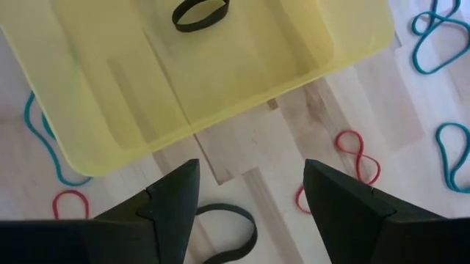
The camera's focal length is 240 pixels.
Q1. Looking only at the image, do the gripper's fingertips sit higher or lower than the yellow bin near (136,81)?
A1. lower

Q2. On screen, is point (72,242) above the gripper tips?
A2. no

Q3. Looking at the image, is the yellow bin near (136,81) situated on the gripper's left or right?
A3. left

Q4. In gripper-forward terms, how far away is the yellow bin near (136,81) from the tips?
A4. 131 mm

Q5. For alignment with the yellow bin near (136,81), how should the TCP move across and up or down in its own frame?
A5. 103 mm left, 21 mm up

